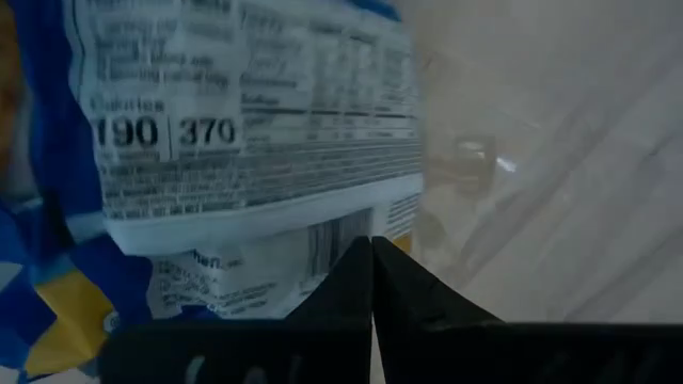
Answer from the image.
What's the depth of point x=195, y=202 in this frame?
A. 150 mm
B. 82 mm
B.
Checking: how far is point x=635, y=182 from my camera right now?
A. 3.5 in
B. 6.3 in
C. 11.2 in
B.
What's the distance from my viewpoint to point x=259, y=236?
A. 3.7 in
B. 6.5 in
A.
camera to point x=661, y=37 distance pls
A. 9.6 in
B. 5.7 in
B.
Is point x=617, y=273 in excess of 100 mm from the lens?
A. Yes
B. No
A.
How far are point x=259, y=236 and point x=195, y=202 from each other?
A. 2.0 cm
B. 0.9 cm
A.
